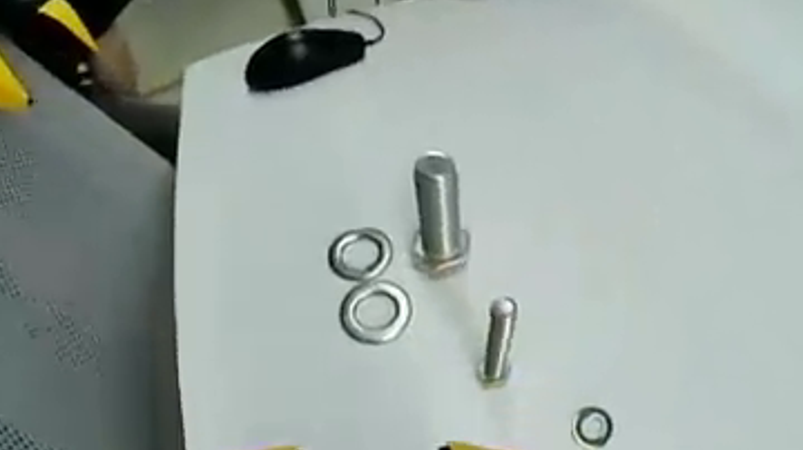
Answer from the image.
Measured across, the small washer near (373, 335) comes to 3.5cm.
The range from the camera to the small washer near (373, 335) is 22.7cm.
